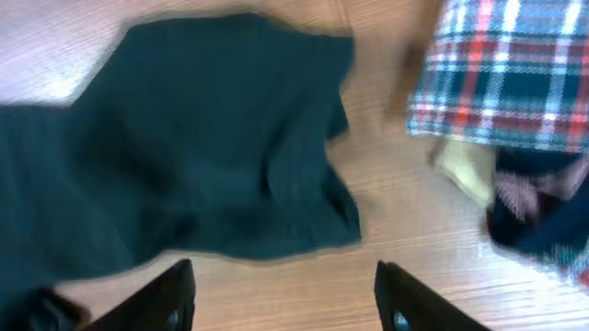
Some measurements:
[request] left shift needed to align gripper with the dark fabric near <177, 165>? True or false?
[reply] true
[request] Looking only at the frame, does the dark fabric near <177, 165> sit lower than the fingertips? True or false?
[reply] false
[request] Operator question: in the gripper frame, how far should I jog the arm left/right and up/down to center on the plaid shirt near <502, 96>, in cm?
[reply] right by 10.9 centimetres, up by 4.0 centimetres
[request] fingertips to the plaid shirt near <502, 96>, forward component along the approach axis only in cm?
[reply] 8.4 centimetres
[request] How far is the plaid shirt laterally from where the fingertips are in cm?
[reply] right by 10.9 centimetres
